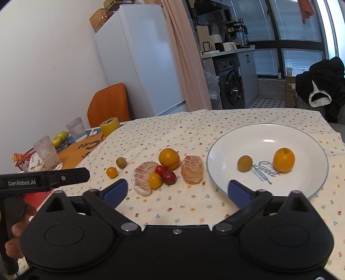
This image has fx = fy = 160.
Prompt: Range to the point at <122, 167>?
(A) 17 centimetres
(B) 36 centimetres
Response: (B)

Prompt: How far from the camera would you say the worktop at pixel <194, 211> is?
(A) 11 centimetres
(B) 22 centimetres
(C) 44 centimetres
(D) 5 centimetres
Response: (B)

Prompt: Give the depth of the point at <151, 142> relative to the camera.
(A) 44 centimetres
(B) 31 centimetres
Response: (A)

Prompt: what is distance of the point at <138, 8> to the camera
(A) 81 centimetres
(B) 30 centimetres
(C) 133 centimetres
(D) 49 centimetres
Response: (A)

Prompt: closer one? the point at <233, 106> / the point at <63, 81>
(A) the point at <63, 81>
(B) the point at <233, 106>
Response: (A)

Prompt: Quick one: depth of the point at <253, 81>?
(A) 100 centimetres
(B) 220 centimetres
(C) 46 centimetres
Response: (B)

